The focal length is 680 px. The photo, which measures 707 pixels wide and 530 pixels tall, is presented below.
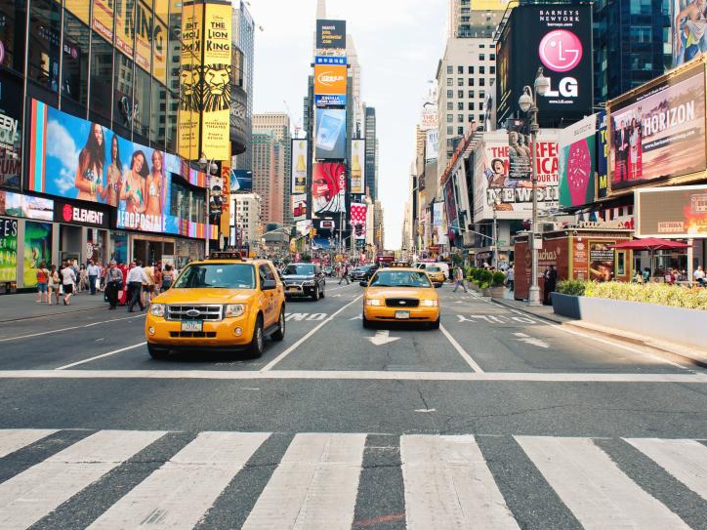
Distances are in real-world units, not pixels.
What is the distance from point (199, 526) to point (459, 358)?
8.43 m

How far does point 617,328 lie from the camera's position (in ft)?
56.9

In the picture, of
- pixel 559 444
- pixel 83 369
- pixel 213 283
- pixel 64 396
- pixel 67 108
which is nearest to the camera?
pixel 559 444

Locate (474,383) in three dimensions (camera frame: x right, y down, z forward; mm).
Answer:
(1612, 1589, 9455)

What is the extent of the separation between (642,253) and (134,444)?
49.2 m

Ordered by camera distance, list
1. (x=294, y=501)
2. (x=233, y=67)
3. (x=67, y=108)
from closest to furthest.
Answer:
(x=294, y=501), (x=67, y=108), (x=233, y=67)

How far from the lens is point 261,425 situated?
672 centimetres

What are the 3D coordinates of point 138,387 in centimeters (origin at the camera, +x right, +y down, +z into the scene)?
(-276, 158, 863)

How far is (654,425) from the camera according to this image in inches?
282

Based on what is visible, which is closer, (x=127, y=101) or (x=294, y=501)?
(x=294, y=501)

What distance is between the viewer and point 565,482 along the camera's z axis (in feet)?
16.7

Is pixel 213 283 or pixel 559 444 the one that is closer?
pixel 559 444

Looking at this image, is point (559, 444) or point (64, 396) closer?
point (559, 444)

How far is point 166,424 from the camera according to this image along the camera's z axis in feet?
21.9

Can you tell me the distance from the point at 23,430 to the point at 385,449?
3388 millimetres

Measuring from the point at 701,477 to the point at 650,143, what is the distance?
41.4m

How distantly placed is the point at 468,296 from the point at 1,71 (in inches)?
1073

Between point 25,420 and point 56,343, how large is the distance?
8018 millimetres

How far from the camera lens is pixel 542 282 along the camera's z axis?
3092 centimetres

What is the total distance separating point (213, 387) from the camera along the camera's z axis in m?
8.71

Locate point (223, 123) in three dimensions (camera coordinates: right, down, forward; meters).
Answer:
(-11.48, -12.46, 59.04)

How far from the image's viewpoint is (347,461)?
5.49 meters

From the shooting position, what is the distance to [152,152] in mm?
50638
